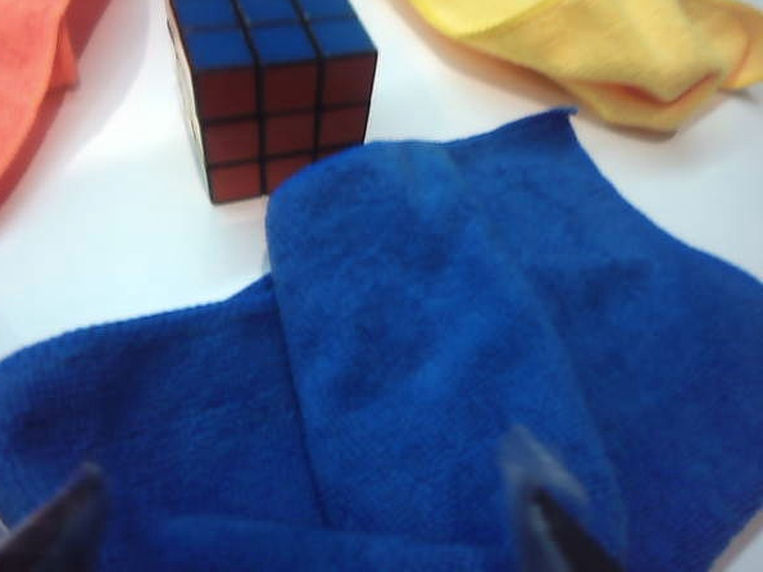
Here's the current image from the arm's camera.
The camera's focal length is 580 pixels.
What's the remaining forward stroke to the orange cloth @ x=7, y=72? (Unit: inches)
6.1in
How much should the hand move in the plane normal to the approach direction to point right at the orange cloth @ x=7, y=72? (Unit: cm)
left 12.2cm and up 3.8cm
